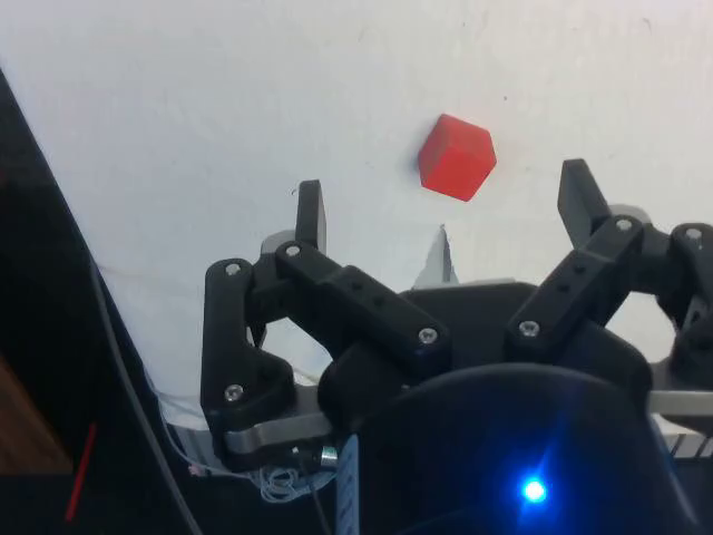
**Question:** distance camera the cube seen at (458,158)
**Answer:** Somewhere near 57.6 cm.

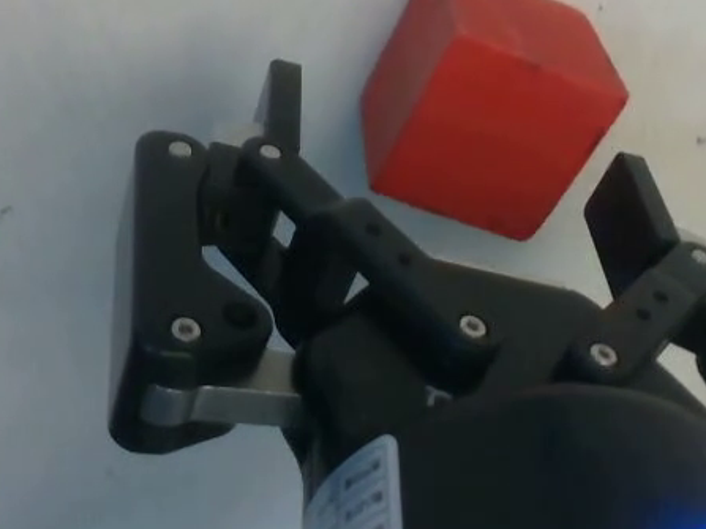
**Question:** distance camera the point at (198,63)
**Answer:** Somewhere near 27.9 cm.

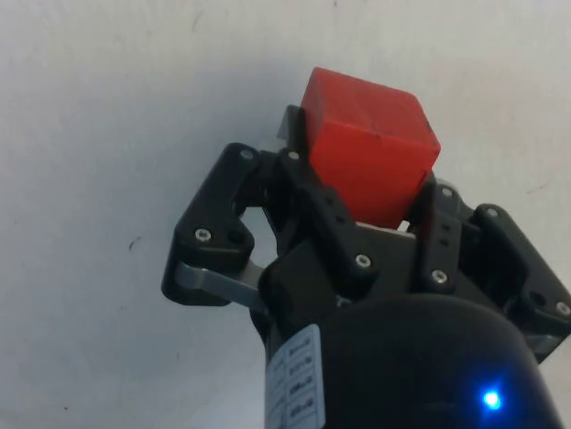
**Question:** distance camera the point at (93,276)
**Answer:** Somewhere near 43.7 cm.

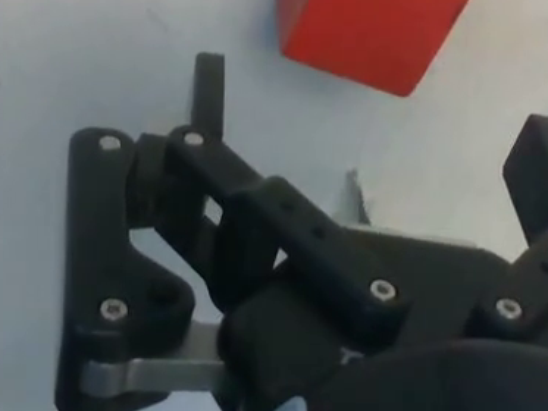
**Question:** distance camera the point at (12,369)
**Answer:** Somewhere near 47.0 cm.

